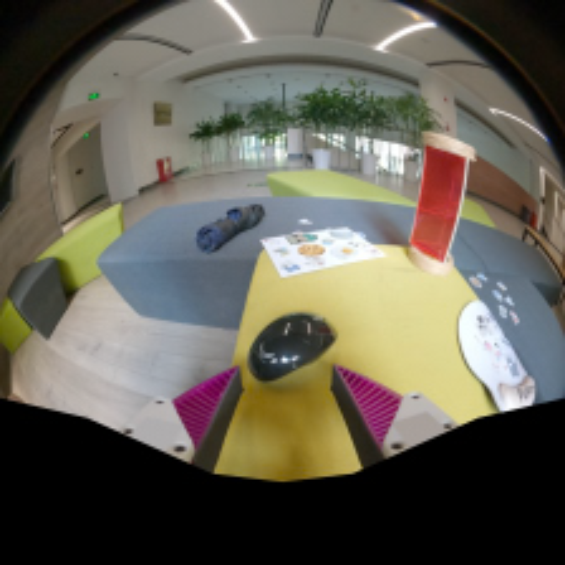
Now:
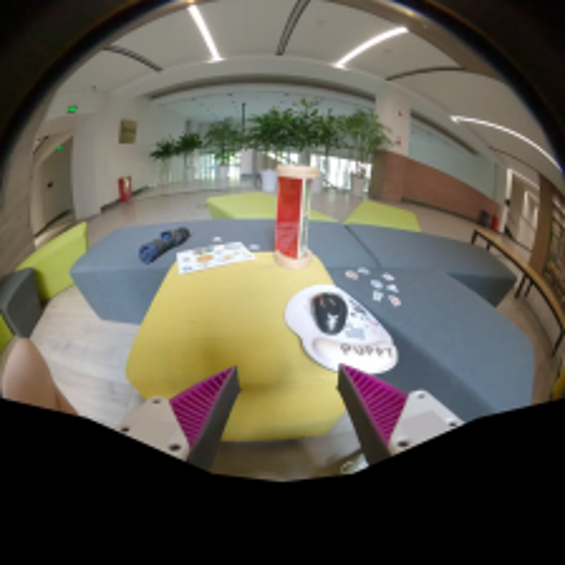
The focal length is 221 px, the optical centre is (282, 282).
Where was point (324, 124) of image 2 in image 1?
[374, 105]
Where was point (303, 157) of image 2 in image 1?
[352, 138]
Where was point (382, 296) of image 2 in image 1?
[506, 312]
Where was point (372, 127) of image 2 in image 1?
[422, 110]
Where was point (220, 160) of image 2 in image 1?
[265, 140]
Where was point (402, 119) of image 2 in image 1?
[448, 105]
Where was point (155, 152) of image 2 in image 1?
[194, 133]
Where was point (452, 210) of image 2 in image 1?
[498, 203]
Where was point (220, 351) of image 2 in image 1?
hidden
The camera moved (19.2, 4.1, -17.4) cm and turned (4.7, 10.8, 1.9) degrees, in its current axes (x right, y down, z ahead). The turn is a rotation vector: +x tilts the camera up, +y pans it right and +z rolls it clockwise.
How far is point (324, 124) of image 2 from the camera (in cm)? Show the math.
Match in image 1: (374, 105)
Lens distortion: too large to triangulate
Estimated depth ≈ 321.7 cm
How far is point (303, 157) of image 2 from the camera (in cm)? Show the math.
Match in image 1: (352, 138)
Lens distortion: too large to triangulate
Estimated depth ≈ 421.5 cm
